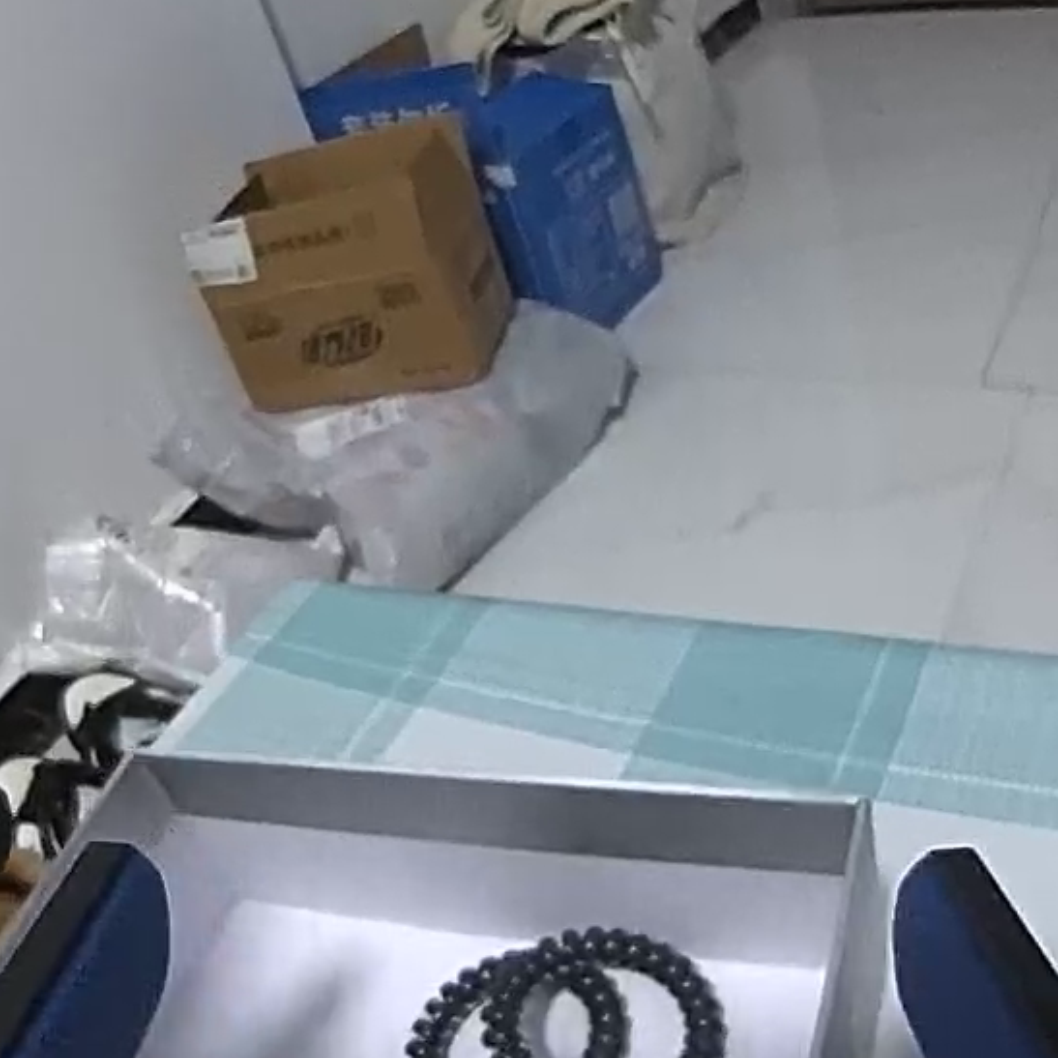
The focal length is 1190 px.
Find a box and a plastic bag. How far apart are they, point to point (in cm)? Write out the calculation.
Box: pixel (349, 279), depth ≈ 110.4 cm
Plastic bag: pixel (412, 480), depth ≈ 108.1 cm
Gap in the image plane ≈ 20.4 cm
Depth gap = 110.4 − 108.1 = 2.3 cm
Total distance = √(gap in the image plane² + depth gap²) = √(20.4² + 2.3²) = 20.5 cm
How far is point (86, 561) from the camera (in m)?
1.069
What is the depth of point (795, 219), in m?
1.558
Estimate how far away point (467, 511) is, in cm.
110.8
